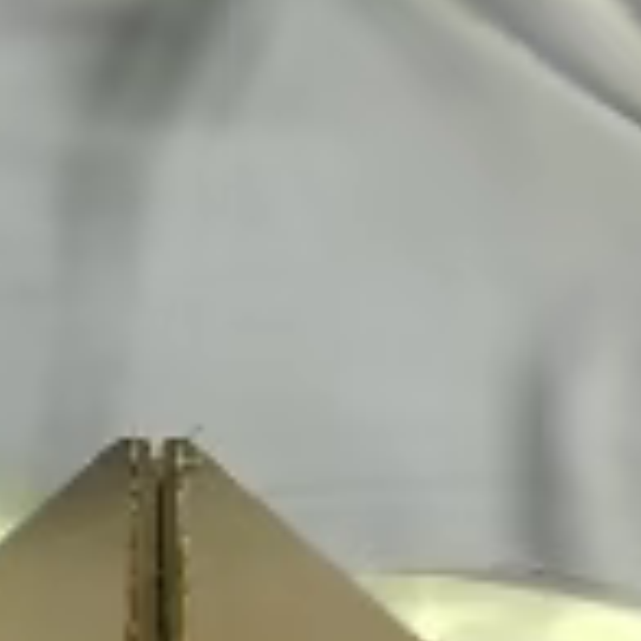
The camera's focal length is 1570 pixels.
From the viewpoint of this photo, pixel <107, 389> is 355 mm away.
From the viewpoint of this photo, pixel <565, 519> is 441 mm away.
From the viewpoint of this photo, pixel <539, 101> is 420 mm away.
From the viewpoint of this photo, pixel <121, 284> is 354 mm away.
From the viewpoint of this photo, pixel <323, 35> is 378 mm away.
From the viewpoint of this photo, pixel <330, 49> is 379 mm away.
